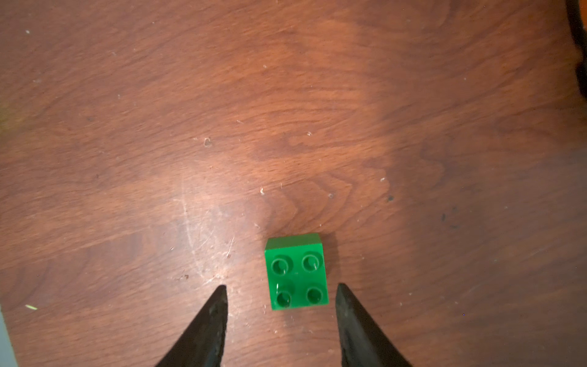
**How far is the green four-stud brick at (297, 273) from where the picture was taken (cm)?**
11.4 cm

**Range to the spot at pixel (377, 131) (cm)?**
12.3 cm

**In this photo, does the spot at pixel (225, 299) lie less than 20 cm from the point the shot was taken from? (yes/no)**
yes

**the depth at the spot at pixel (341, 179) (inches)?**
4.9 in

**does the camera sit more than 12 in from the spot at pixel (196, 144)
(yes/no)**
no

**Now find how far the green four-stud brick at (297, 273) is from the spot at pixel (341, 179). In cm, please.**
5.7 cm

